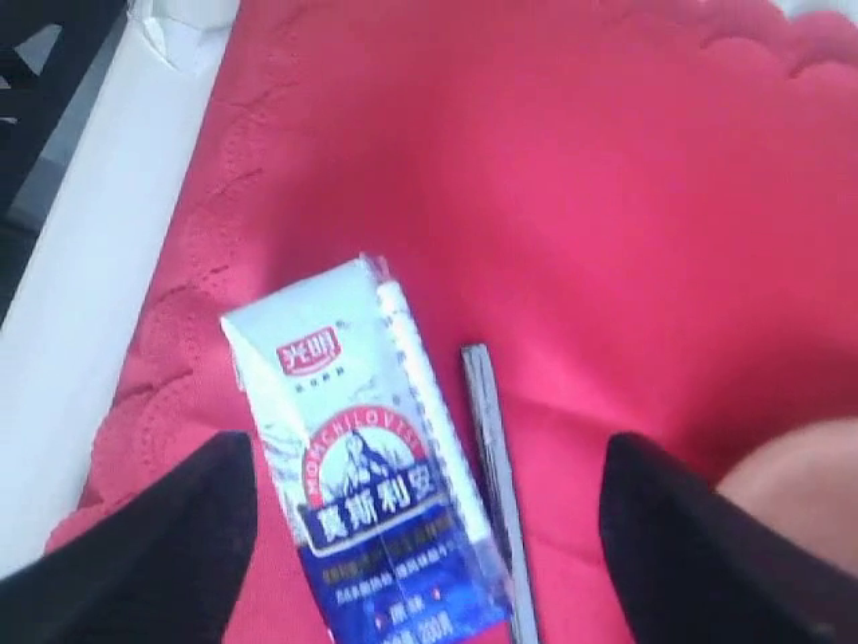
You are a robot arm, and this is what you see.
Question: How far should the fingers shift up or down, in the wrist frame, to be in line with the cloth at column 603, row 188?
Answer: 0.023 m up

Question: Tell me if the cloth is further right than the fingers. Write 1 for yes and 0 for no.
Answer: 1

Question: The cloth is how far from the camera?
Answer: 0.253 m

